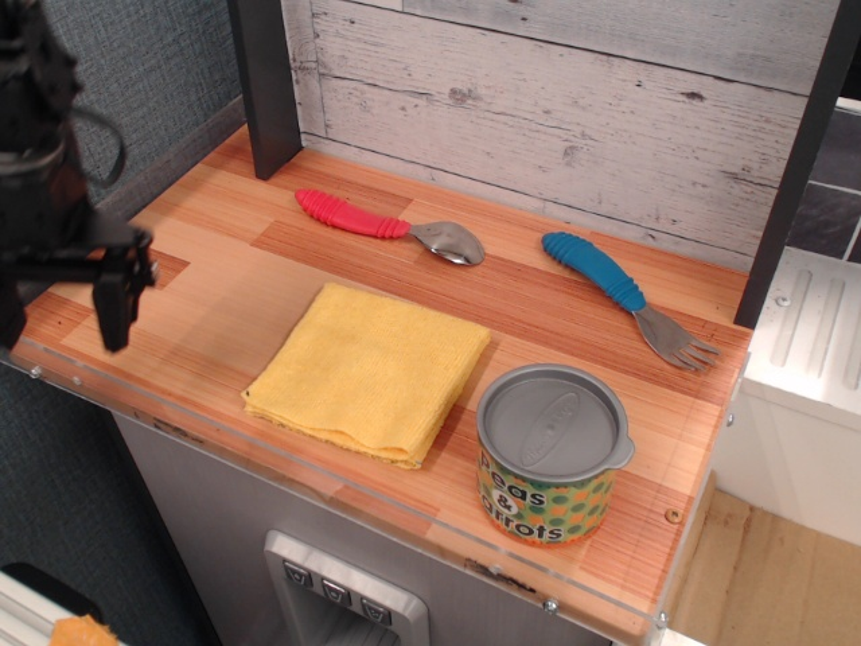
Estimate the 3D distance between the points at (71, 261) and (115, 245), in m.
0.031
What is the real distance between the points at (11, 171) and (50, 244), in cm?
4.3
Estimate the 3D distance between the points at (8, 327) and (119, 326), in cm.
5.8
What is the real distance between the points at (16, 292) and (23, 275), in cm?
3.3
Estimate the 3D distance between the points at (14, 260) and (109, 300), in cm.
5.0
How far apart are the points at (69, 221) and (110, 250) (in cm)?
2.2
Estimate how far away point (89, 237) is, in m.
0.379
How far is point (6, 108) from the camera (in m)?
0.328
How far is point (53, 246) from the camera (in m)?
0.373
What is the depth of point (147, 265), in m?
0.394
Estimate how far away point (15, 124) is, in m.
0.333
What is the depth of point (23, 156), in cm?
34.3
